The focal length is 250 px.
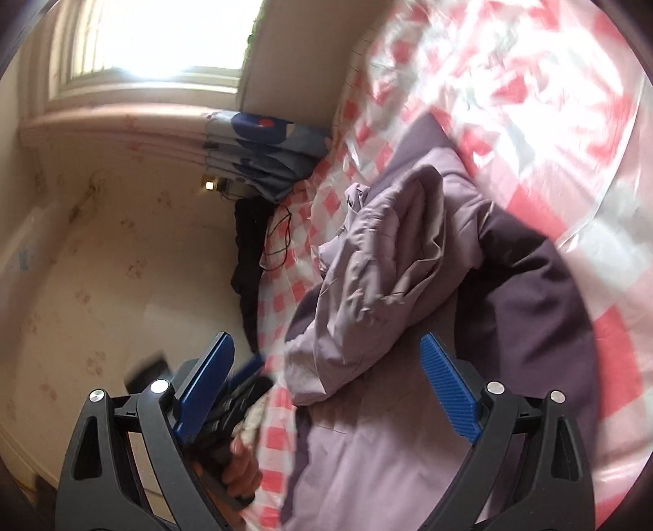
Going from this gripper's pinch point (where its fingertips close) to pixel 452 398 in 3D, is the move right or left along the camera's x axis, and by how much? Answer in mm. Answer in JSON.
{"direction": "right", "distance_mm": 46}

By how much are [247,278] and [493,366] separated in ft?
2.95

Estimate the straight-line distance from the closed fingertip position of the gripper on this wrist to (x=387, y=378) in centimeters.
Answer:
14.2

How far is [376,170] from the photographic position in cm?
45.9

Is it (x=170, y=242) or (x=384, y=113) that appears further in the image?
(x=170, y=242)

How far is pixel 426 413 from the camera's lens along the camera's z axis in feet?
0.55

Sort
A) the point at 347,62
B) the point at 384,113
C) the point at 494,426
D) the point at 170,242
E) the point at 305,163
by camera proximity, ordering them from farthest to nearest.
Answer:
the point at 170,242 > the point at 305,163 > the point at 347,62 > the point at 384,113 > the point at 494,426

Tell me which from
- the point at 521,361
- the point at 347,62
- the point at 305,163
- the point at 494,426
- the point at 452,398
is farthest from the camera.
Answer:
the point at 305,163

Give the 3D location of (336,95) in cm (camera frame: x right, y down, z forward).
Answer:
(3.7, -58.5, 71.1)

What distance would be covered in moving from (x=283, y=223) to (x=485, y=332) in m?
0.82

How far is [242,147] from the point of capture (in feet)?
2.57

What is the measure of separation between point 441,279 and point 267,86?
0.86 meters

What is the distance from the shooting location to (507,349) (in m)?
0.12

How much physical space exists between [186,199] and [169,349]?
2.447 ft

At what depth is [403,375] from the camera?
0.21 metres

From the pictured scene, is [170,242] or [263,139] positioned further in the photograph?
[170,242]

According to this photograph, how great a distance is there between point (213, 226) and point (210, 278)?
0.32 m

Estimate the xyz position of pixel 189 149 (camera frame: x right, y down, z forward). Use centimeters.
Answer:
(-51.7, -45.2, 78.2)

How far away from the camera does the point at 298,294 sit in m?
0.80

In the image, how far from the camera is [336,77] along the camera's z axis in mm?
659

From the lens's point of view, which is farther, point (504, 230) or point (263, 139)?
point (263, 139)

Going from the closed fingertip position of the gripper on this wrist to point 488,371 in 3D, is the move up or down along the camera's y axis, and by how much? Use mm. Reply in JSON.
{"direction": "down", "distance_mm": 28}

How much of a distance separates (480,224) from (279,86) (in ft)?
2.77

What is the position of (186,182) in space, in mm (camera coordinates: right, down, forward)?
(-682, -417, 1048)

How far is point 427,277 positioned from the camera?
150 millimetres

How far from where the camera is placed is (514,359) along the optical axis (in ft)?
0.35

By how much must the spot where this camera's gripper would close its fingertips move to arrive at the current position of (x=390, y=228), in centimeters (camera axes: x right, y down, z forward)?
(4.2, -6.3, 3.3)
